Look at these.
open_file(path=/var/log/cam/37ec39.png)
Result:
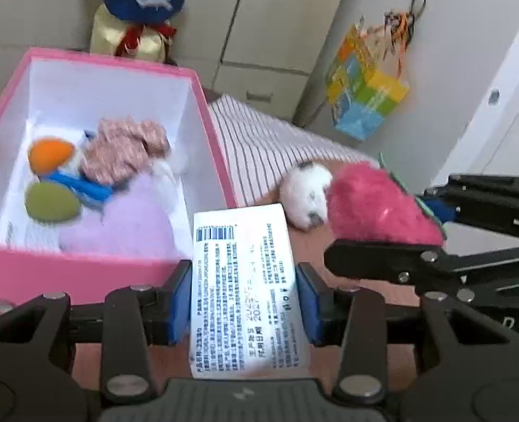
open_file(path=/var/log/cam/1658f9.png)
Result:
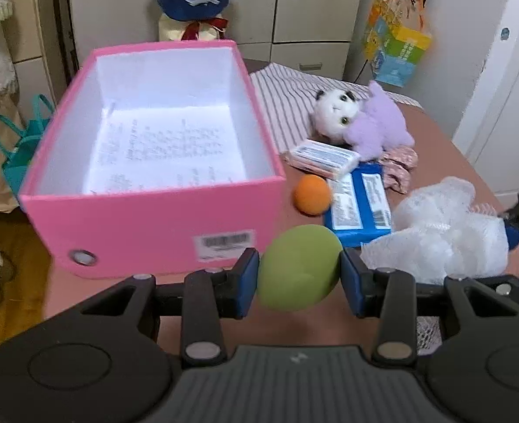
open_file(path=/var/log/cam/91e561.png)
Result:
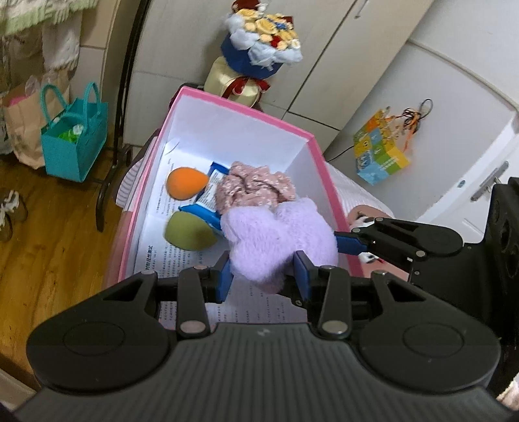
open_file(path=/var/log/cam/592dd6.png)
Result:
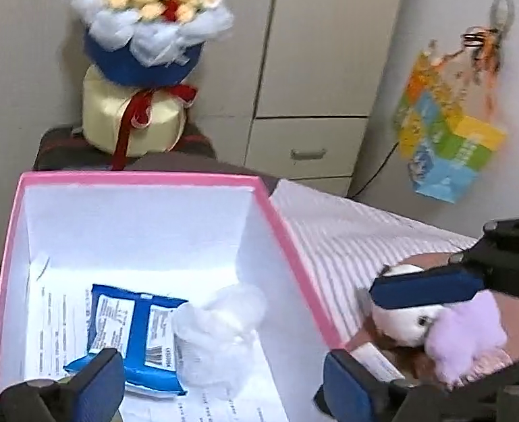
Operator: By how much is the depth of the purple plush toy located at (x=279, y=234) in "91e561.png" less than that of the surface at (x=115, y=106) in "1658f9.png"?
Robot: 11.5in
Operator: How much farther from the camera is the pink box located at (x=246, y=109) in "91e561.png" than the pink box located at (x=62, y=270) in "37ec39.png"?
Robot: 3.5in
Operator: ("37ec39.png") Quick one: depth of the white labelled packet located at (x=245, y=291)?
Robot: 5.4in
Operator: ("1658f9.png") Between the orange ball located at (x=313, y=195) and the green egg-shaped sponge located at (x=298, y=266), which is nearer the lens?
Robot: the green egg-shaped sponge
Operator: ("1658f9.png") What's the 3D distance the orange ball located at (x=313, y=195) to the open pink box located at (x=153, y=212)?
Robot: 6.7in
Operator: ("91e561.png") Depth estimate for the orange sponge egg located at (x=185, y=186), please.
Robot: 10.8in
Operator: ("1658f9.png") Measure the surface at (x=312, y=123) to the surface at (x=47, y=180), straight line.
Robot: 14.3in
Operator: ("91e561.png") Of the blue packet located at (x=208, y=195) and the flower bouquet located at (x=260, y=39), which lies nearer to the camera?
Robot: the blue packet
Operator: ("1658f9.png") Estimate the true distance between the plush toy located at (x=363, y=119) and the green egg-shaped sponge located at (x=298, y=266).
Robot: 11.5in
